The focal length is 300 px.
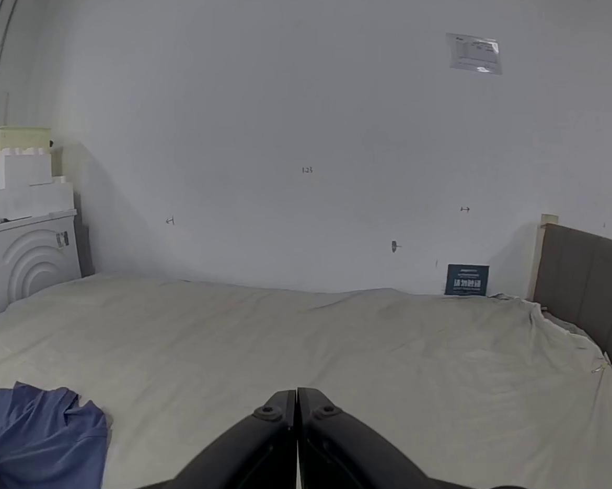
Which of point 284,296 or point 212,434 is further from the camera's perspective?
point 284,296

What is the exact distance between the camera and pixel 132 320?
79.0cm

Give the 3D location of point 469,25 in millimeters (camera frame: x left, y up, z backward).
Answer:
(-652, 896, -869)

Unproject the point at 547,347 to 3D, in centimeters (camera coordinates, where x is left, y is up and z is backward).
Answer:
(-62.3, -25.2, -56.5)

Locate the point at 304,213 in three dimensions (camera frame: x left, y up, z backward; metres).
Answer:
(0.004, 0.122, -1.144)

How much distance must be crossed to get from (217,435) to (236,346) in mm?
295

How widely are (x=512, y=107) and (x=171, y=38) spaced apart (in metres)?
1.52

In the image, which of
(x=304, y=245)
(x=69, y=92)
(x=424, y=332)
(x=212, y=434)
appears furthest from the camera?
(x=69, y=92)

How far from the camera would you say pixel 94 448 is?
31.8cm

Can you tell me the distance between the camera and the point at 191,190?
1225 millimetres

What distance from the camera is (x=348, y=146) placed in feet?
3.50

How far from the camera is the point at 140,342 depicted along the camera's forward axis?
67.1 centimetres

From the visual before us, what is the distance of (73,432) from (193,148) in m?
1.13

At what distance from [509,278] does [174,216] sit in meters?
1.46

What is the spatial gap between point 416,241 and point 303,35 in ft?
3.08

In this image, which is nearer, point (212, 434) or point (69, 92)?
point (212, 434)

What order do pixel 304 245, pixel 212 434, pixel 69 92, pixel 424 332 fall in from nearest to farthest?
pixel 212 434 < pixel 424 332 < pixel 304 245 < pixel 69 92

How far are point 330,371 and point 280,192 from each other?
0.75 meters

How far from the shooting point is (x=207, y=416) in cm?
44.1

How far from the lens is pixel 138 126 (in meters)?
1.23

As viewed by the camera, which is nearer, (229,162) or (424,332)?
(424,332)

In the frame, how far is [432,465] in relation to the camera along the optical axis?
328 millimetres

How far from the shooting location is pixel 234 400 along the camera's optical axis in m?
0.49
